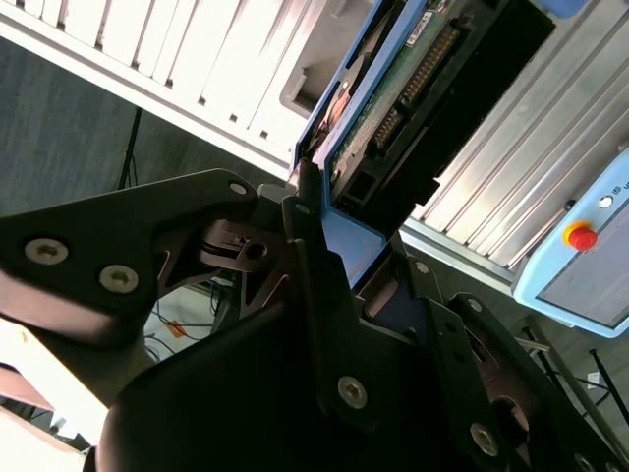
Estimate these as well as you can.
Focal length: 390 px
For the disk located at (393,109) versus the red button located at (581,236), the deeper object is the red button.
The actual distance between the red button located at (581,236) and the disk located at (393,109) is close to 47.2 cm.
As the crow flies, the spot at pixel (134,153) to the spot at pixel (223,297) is 57.6 cm.
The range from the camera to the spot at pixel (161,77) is 43.3 cm.
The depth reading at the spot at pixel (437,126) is 11.7 cm.
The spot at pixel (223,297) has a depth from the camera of 132.2 cm.
